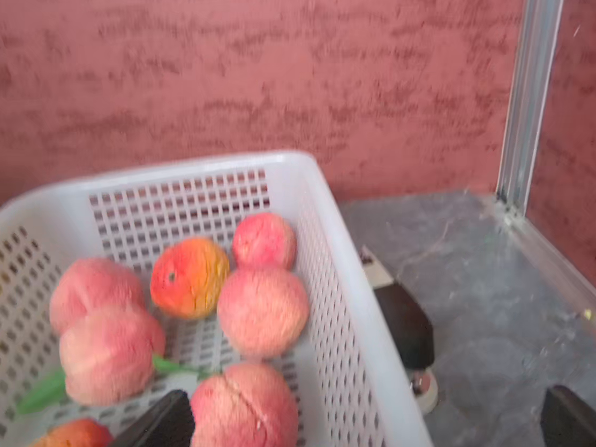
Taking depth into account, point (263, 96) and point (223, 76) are 5.0 cm apart.
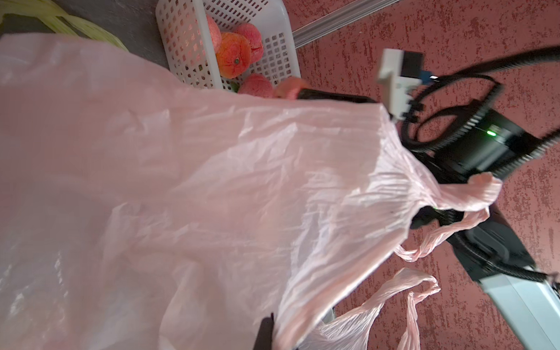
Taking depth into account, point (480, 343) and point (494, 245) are 57.5 cm apart.
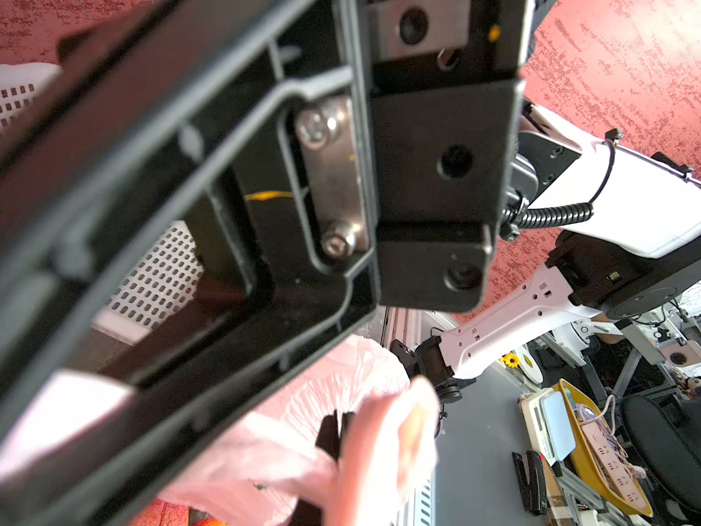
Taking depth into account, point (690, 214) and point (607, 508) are 86.5 cm apart.
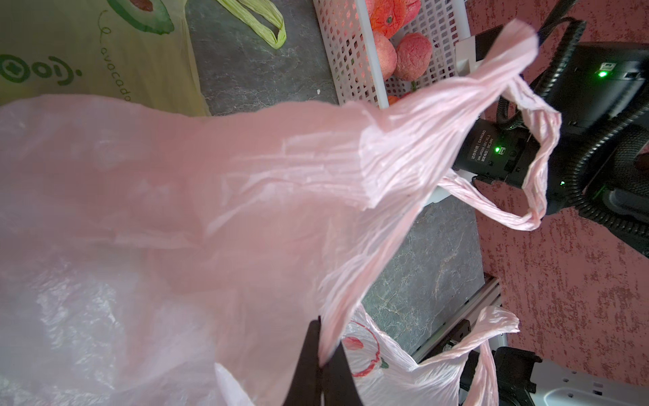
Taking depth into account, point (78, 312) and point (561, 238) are 80.5 cm apart.
